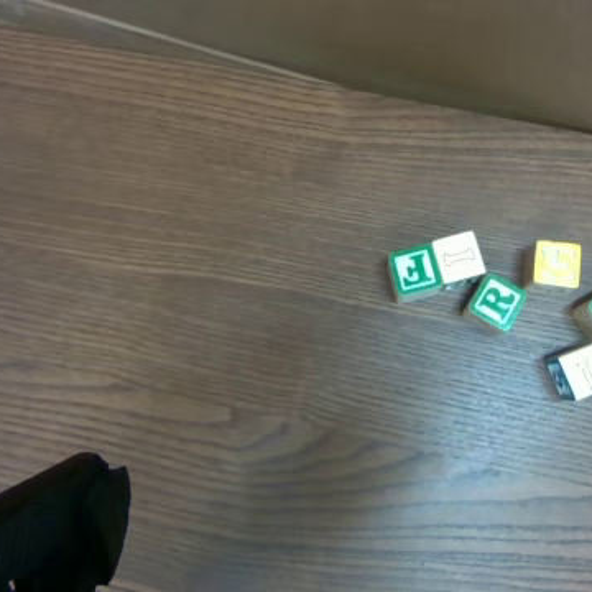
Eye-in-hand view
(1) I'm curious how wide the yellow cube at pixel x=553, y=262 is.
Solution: I'd say 3.5 cm.
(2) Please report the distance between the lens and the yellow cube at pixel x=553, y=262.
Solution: The depth is 35.6 cm.
